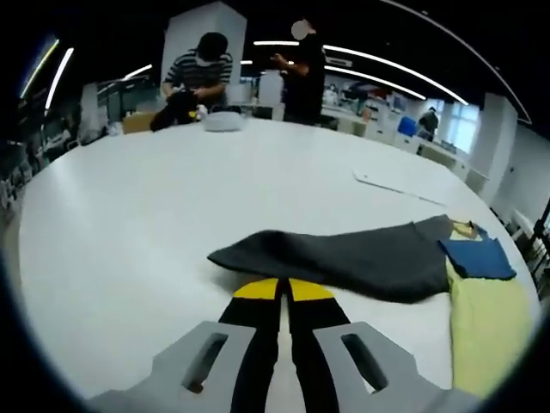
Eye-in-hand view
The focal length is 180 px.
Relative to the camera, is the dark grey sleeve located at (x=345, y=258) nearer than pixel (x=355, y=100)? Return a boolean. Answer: true
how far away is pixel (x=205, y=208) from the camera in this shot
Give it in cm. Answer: roughly 24.9 centimetres
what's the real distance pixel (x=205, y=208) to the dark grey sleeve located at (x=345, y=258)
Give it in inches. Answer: roughly 7.8 inches
